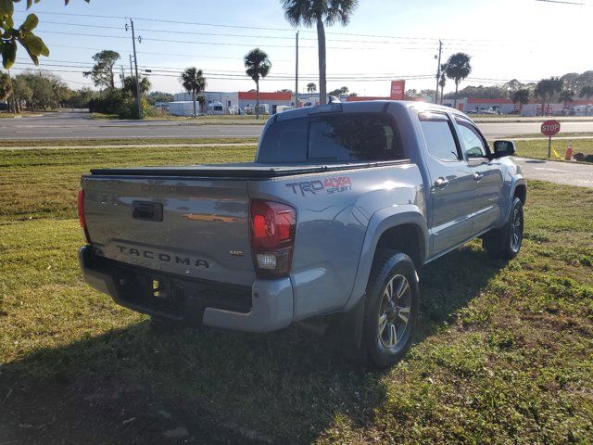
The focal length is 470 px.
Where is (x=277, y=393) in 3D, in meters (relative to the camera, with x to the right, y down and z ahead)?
(-0.13, 1.13, 3.13)

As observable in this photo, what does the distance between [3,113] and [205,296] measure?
7826 centimetres

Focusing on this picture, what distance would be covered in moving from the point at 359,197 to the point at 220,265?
0.99m

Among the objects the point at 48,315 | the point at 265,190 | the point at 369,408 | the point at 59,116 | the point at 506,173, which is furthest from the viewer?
the point at 59,116

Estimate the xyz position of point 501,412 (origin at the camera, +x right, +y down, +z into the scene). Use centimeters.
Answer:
(128, 118, 294)

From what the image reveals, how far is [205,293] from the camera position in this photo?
111 inches

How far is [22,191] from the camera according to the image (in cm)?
1039

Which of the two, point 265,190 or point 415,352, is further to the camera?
point 415,352

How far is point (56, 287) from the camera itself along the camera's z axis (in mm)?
5145

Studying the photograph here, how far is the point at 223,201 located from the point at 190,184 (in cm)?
27

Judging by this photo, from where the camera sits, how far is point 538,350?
3725mm

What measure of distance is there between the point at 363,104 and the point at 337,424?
2.67 metres

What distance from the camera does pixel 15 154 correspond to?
50.4 ft

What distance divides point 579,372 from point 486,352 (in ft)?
2.05

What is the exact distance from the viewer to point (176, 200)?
9.30 feet

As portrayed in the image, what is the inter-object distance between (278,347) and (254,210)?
158 centimetres

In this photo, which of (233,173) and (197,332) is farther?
(197,332)

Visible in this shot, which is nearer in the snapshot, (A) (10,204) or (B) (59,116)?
(A) (10,204)

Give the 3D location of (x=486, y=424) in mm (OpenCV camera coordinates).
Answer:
(1139, 1205, 2828)

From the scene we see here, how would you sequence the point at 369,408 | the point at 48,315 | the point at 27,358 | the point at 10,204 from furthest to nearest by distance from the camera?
the point at 10,204 → the point at 48,315 → the point at 27,358 → the point at 369,408

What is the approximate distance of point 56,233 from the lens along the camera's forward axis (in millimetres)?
7414

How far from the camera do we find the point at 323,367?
3438 millimetres

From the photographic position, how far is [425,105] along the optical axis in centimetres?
445
